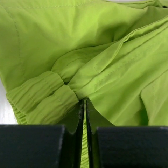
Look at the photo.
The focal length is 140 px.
> Checking: how far is the surface at (14, 109) from my camera right now? Report lengths in cm.
12.4cm
> Which is the more faraway one, the surface at (112, 44) or the surface at (39, 110)?
the surface at (112, 44)
> Can you tell how far the surface at (131, 75) is from the camera? Report lengths in cm.
16.3cm
> The surface at (58, 66) is less than 30cm from camera, true?
yep
> Is distance camera to the surface at (107, 116) smaller than 7.9cm?
nope
> In this photo, does the surface at (136, 23) lie less than 8.6cm from the point the shot was taken from?
nope
